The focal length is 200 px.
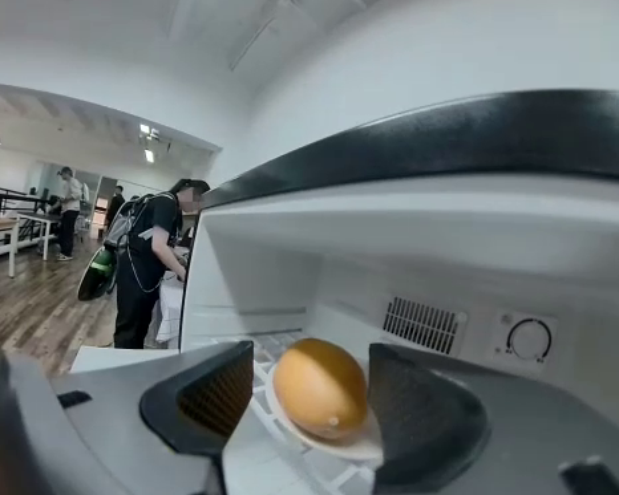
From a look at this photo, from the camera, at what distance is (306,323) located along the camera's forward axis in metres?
0.330

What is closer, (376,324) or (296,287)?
(376,324)

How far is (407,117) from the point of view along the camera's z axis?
49 mm

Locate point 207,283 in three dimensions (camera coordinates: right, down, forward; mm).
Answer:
(-123, 44, 226)

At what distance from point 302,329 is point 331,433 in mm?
229

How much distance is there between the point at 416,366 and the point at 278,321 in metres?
0.257

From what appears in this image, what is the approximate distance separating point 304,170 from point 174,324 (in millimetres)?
1144

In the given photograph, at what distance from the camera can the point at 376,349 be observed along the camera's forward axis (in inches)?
3.53

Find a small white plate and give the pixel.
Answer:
[343, 443]

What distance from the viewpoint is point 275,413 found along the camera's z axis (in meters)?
0.129

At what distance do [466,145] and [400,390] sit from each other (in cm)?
8.7

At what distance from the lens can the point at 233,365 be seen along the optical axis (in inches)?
2.84

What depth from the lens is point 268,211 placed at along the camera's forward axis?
9.9 cm

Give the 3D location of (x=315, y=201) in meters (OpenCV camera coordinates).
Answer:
(0.002, -0.017, 0.073)

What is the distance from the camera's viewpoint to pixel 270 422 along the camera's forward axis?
0.124m

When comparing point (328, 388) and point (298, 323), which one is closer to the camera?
point (328, 388)

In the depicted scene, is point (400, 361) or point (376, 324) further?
point (376, 324)

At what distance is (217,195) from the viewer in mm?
178
